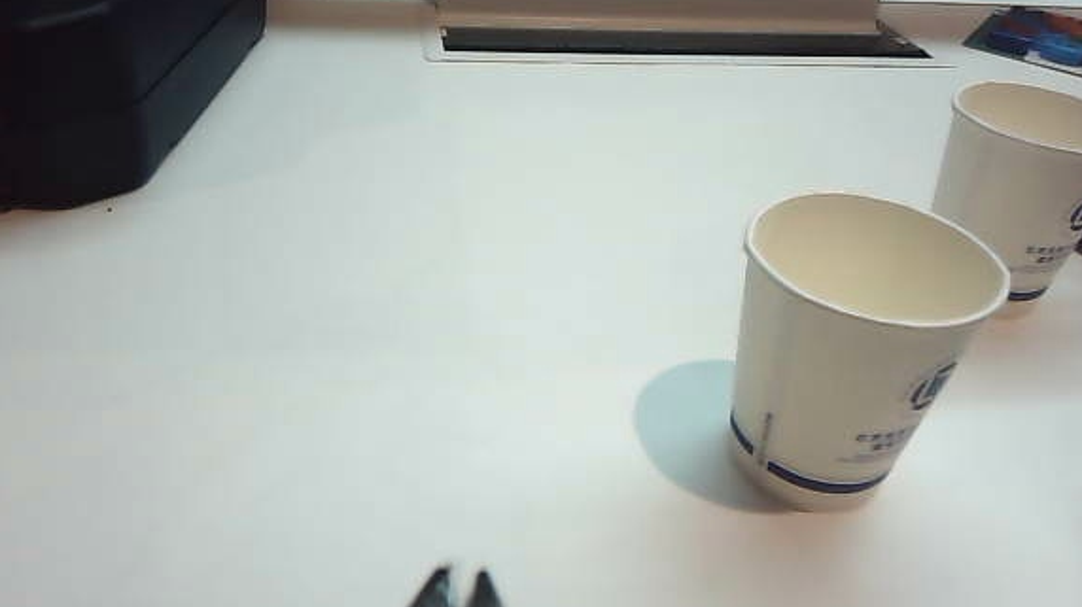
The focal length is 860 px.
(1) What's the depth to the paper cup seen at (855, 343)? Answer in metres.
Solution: about 0.234m
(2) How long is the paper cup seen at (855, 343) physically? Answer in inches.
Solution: about 4.0in
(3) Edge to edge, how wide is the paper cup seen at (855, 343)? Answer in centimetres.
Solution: about 6.6cm
